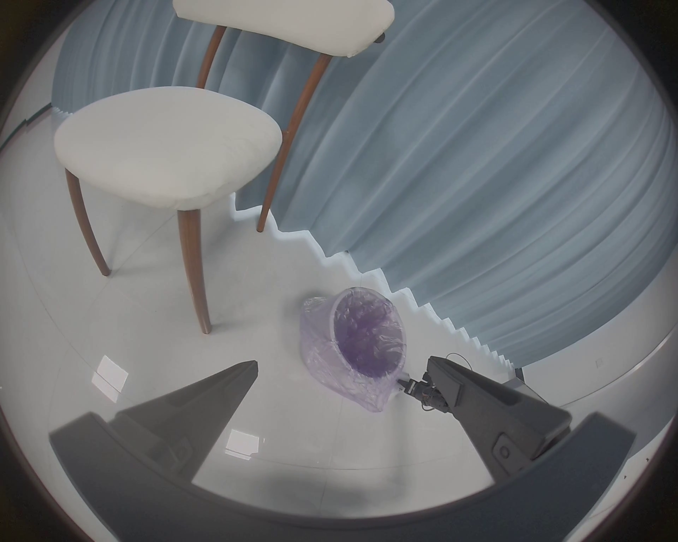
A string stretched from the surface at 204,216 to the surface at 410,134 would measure 0.742 meters.
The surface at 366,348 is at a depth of 0.456 meters.
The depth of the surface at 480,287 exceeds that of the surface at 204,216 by 0.210 meters.
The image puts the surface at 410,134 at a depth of 0.401 meters.
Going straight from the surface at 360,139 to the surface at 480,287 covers 0.873 meters.
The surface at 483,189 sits 0.516 meters from the camera.
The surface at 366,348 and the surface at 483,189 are 0.672 meters apart.
